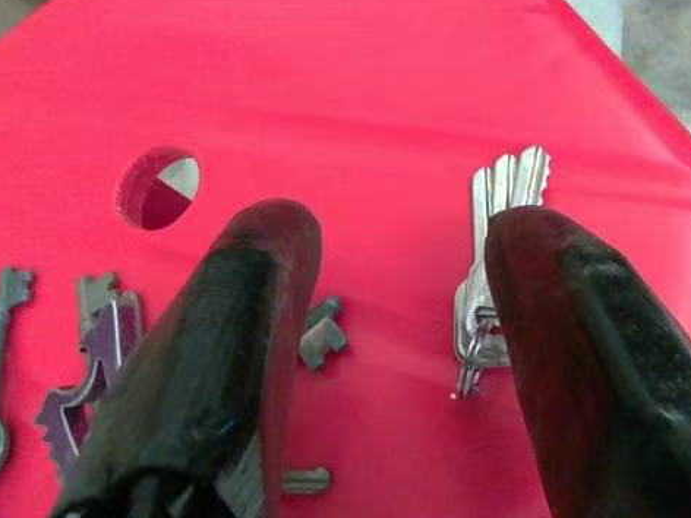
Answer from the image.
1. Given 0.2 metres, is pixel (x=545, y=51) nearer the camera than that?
Yes.
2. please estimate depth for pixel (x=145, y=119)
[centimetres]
19.3
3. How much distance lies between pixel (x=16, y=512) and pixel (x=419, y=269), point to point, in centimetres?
11.9
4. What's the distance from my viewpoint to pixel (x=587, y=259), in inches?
2.8
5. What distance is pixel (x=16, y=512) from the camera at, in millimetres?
161
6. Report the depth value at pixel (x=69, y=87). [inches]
8.5
